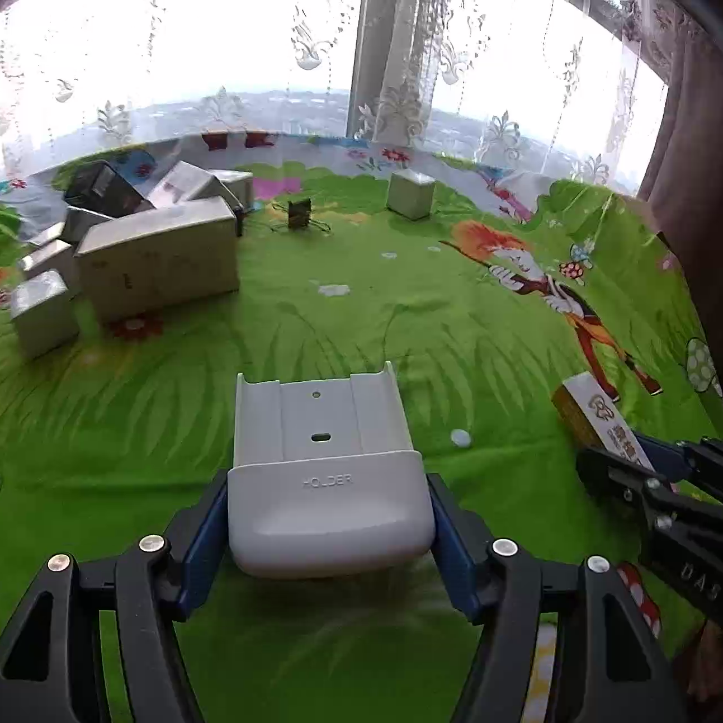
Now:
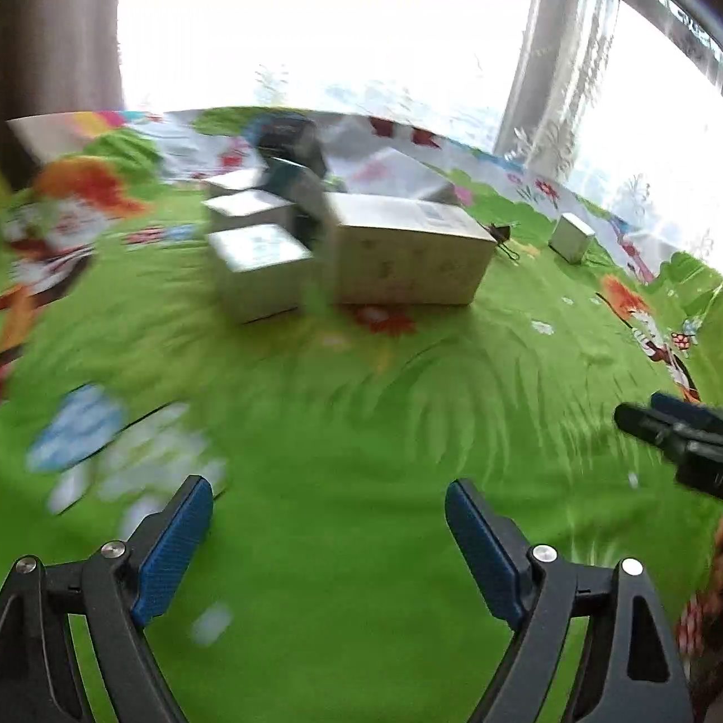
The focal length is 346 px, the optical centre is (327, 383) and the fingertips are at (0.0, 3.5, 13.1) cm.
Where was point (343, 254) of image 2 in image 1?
[84, 279]
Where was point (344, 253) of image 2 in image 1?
[85, 278]
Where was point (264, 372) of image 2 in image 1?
[35, 396]
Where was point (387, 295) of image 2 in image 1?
[140, 304]
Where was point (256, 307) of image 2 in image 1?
[39, 343]
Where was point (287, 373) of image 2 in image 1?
[49, 394]
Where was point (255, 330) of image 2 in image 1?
[42, 362]
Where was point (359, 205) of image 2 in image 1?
[112, 229]
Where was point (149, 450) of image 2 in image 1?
out of view
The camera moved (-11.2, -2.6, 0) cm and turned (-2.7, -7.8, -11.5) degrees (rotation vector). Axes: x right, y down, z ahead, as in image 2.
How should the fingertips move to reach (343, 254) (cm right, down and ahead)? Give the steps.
Same point in image 1: (84, 279)
Lens distortion: too large to triangulate
Estimated depth: about 17.3 cm
Right of the camera: about 0.9 cm
Down from the camera: about -6.8 cm
From the fingertips = (right, down, depth) - fingertips = (0.9, -6.8, 17.3) - (0.0, 3.5, 13.1) = (0.9, -10.3, 4.2) cm
Is that point where the fingertips would close? no
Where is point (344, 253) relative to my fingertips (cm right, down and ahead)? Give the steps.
Same point in image 1: (85, 278)
Lens distortion: too large to triangulate
Estimated depth: about 17.3 cm
Right of the camera: about 0.9 cm
Down from the camera: about -6.9 cm
From the fingertips = (right, down, depth) - fingertips = (0.9, -6.9, 17.3) - (0.0, 3.5, 13.1) = (0.9, -10.4, 4.2) cm
Is that point where the fingertips would close? no
